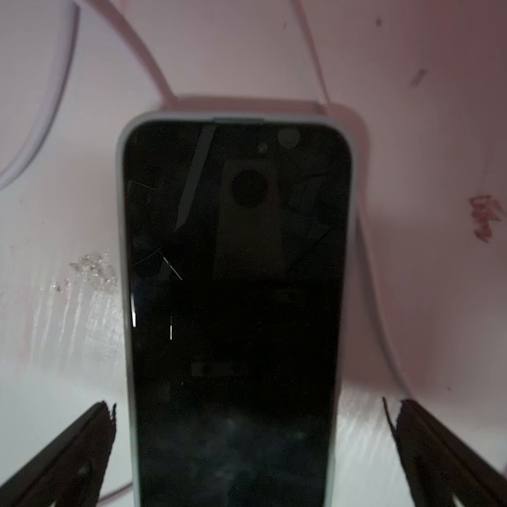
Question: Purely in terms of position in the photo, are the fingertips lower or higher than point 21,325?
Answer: Lower

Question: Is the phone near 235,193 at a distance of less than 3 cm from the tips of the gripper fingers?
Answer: No

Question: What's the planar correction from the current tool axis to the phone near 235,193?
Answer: Left 0.5 cm / up 6.0 cm

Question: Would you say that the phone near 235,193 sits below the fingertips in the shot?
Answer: No

